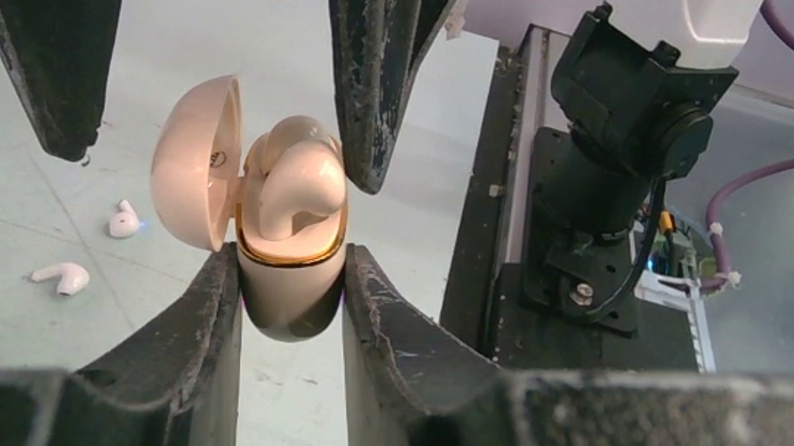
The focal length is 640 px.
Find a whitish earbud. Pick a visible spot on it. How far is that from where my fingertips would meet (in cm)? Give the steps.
Where the fingertips would meet: pixel (299, 256), depth ≈ 14.9 cm
Whitish earbud: pixel (307, 187), depth ≈ 11.4 cm
Forward = object depth − fingertip depth = 11.4 − 14.9 = -3.5 cm
Right of the fingertips ≈ 0.2 cm
Down from the fingertips ≈ -1.6 cm
Straight-line distance = √(forward² + right² + down²) = √((-3.5)² + 0.2² + (-1.6)²) = 3.9 cm
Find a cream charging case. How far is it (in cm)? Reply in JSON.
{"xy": [206, 195], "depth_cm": 11.5}
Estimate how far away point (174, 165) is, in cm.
11.7
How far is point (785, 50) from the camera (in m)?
0.63
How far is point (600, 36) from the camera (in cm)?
36.3
